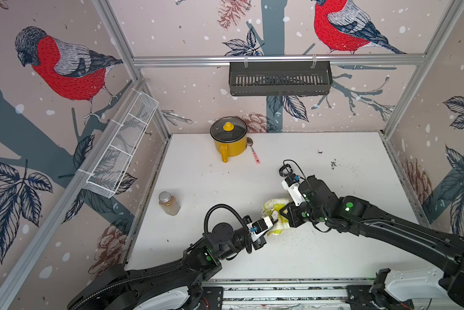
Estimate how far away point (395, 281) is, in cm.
61.2
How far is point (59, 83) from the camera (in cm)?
64.6
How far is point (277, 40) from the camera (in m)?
0.920
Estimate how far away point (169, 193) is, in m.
0.884
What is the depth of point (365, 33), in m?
0.892
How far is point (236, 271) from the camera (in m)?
0.816
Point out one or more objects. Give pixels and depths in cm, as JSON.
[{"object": "black hanging wire basket", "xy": [313, 77], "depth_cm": 95.3}, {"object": "pink handled spoon", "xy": [250, 141], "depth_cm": 118.5}, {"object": "yellow pot with lid", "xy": [229, 138], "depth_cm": 105.0}, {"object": "small glass spice jar", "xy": [169, 202], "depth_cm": 88.1}]
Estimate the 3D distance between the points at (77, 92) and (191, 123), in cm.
55.4
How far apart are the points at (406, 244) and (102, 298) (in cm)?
62.0
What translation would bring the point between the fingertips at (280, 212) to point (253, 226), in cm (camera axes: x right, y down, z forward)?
-8.1, 0.2, -13.8
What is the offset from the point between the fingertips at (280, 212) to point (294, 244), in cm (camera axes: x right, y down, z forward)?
5.9, 14.6, 10.2
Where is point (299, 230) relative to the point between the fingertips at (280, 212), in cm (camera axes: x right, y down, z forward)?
8.4, 10.3, 13.4
